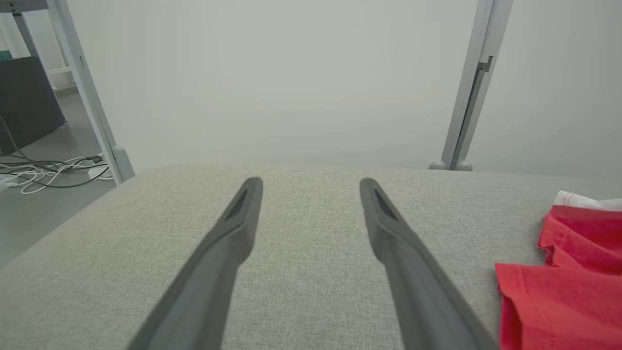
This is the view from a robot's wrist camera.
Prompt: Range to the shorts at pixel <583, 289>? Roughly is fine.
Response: About 6 in

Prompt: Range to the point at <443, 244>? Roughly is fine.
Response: About 9 in

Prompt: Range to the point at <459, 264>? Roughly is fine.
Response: About 9 in

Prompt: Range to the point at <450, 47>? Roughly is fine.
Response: About 21 in

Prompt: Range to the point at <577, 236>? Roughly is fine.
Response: About 8 in

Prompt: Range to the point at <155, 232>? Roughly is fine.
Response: About 11 in

